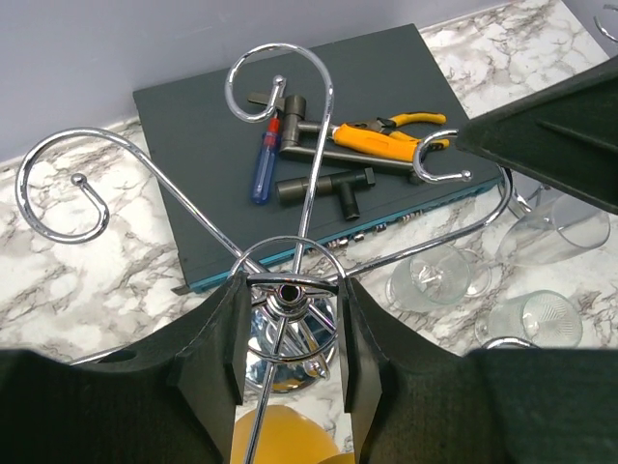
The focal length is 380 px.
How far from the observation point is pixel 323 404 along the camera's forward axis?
45.4 centimetres

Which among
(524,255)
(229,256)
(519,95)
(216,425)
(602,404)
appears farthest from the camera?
(519,95)

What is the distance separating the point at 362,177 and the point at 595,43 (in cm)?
56.4

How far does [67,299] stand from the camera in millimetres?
467

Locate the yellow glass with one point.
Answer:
(281, 440)

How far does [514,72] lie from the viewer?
25.25 inches

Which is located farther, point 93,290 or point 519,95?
point 519,95

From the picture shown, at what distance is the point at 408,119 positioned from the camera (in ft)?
1.726

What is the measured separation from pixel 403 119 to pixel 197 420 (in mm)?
515

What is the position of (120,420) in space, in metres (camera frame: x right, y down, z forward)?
(-0.026, 0.025, 0.050)

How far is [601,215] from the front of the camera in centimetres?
32.5

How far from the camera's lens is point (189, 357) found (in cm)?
7.0

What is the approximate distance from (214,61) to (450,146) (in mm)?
354

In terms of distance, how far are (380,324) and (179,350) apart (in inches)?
1.85

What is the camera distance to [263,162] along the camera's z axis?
18.79 inches

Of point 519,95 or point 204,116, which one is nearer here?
point 204,116

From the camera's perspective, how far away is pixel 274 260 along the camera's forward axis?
469 mm

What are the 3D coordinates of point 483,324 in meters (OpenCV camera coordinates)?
(0.228, 0.116, 0.501)
